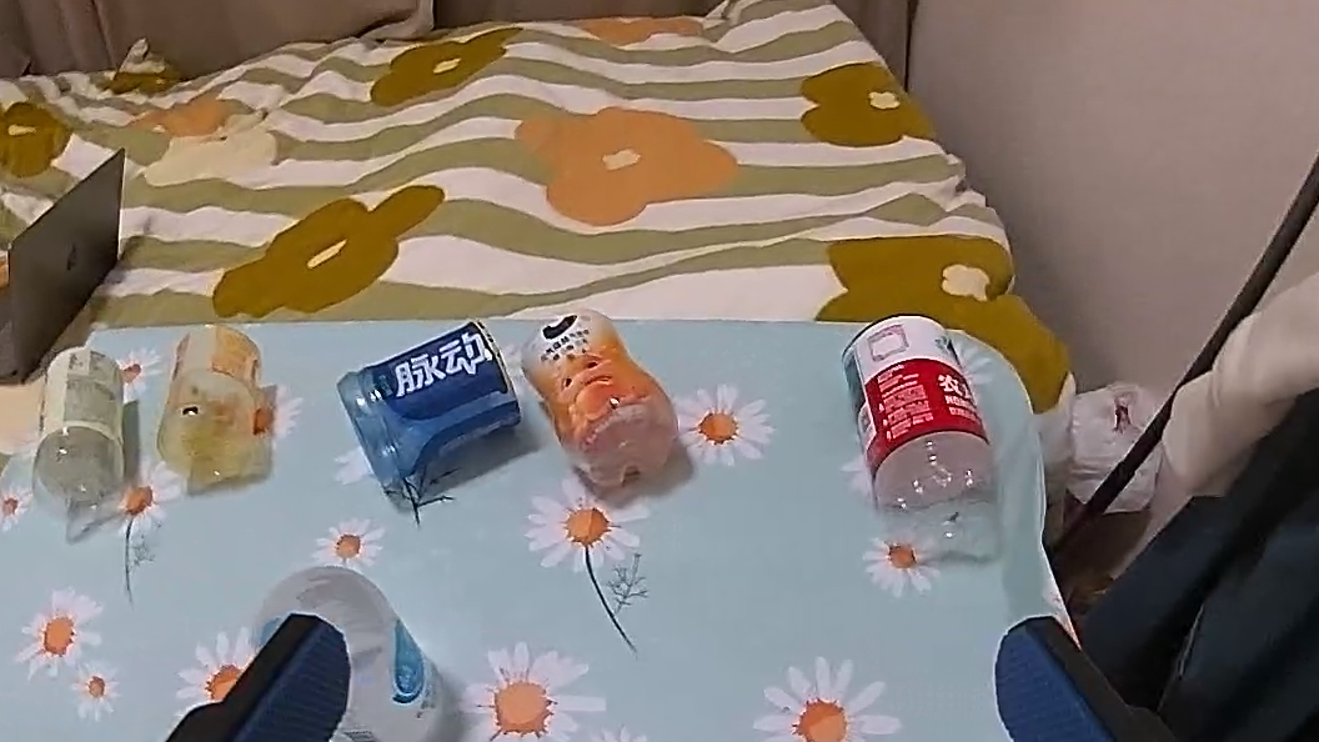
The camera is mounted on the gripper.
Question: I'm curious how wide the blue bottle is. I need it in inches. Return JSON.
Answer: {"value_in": 3.3}

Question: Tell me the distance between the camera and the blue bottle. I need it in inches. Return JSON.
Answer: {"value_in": 14.9}

